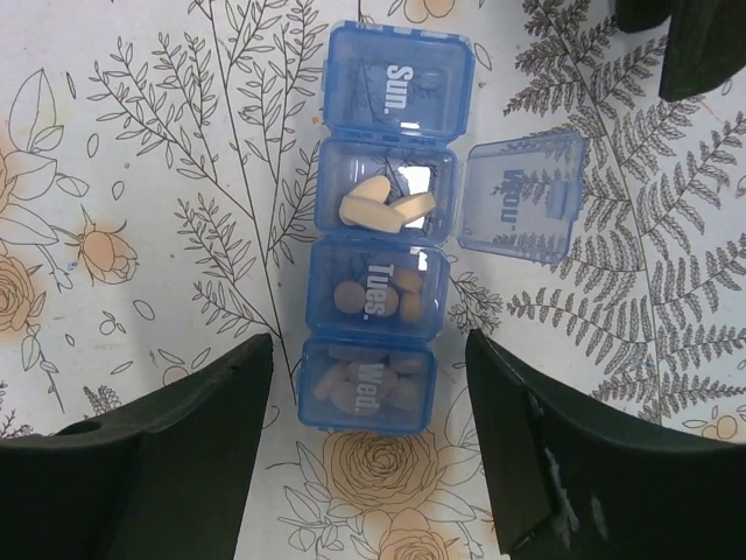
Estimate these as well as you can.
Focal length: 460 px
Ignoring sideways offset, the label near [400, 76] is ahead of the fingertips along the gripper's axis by 1.6in.
